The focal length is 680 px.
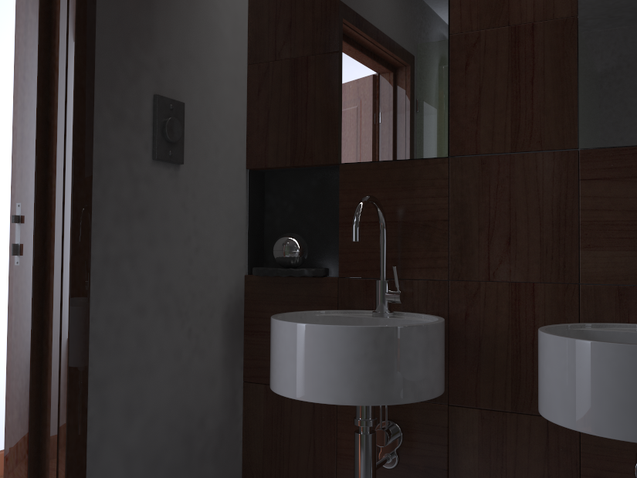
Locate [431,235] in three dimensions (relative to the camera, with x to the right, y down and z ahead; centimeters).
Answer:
(29, -1, 178)

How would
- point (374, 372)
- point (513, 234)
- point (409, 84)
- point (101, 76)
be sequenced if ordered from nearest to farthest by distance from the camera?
point (374, 372) → point (101, 76) → point (513, 234) → point (409, 84)

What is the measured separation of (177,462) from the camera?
1.78m

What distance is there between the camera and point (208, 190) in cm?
190

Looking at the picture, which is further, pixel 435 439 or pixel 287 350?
pixel 435 439

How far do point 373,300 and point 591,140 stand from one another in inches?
26.8

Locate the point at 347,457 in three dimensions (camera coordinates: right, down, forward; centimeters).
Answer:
(8, 60, 188)

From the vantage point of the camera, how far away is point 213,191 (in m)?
1.92

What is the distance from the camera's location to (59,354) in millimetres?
1474

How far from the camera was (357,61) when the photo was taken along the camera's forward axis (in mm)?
1890

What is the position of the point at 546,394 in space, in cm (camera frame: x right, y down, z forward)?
(44, 30, 134)

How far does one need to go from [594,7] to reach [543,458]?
1.07m

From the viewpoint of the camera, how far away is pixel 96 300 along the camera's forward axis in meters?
1.53

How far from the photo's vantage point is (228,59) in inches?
78.0

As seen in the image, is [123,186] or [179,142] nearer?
[123,186]

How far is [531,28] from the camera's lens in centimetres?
167

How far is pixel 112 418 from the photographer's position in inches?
62.1

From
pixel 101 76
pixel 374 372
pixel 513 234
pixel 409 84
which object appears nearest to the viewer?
pixel 374 372

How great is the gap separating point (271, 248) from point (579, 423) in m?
1.14

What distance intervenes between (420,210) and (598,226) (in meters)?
0.44

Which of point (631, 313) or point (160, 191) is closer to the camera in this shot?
point (631, 313)

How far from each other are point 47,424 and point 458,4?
1410 millimetres

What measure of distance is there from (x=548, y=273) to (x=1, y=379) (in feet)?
8.36
